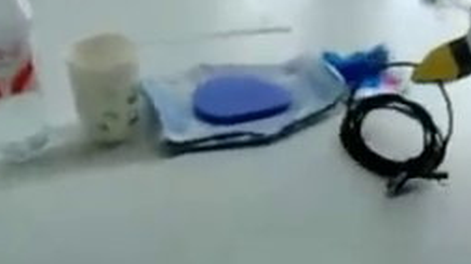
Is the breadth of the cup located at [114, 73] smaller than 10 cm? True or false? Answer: true
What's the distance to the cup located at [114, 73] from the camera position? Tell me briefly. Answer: It's 29.8 cm away.
